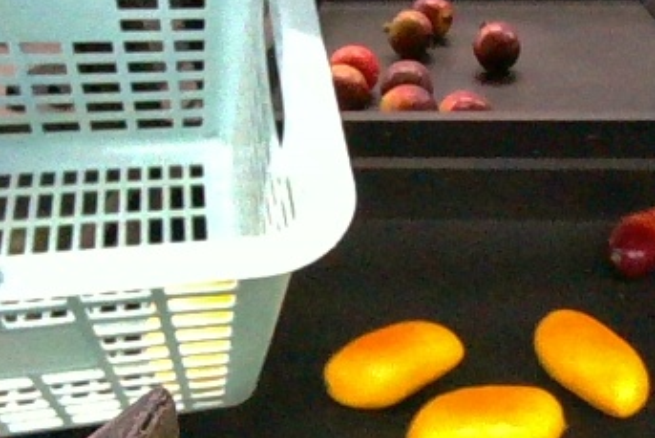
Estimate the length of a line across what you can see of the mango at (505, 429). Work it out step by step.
True size ≈ 11.7 cm
Edge pixels: (407, 429), (566, 429)
Size in pixels = 566 - 407 = 159 px
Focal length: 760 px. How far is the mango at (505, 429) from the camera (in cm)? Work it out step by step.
Distance from the camera = focal length · true size / size in pixels = 760 · 11.7 / 159 = 55.9 cm
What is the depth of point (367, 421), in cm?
57.7
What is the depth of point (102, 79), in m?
0.492
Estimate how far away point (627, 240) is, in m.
0.729
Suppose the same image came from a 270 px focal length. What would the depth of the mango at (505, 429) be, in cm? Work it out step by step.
Distance from the camera = focal length · true size / size in pixels = 270 · 11.7 / 159 = 19.9 cm
